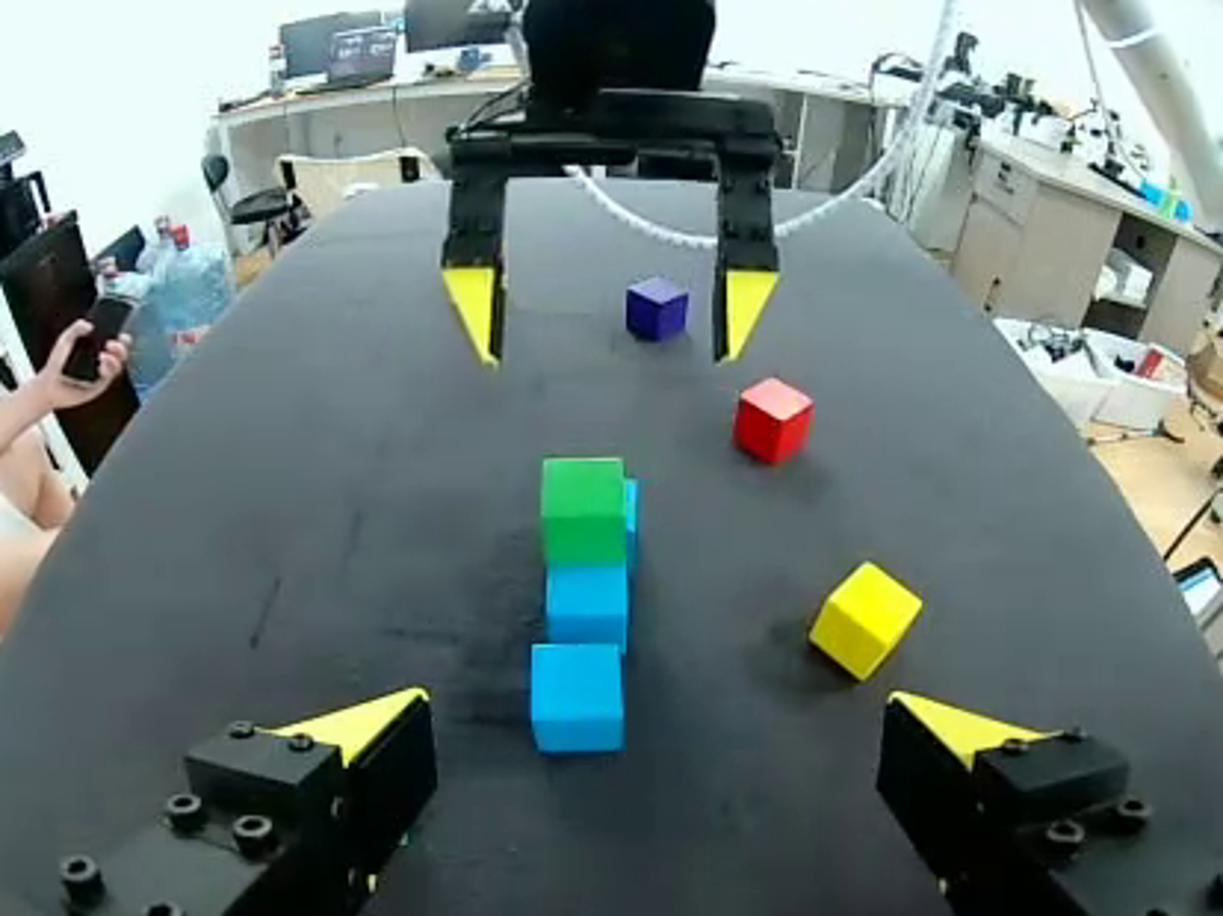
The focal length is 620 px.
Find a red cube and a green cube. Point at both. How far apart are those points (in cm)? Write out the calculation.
Red cube: at (775, 415), depth: about 31.8 cm
Green cube: at (583, 491), depth: about 22.7 cm
Difference across the image: about 9.6 cm
Depth difference = 31.8 - 22.7 = 9.1 cm
Total distance = sqrt(difference across the image^2 + depth difference^2) = sqrt(9.6^2 + 9.1^2) = 13.2 cm
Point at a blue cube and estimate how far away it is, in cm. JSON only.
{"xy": [577, 704], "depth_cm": 19.5}
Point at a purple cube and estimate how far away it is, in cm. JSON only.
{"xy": [657, 299], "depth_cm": 40.3}
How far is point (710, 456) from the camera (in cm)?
33.8
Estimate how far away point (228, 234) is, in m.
2.11
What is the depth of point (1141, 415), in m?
1.73
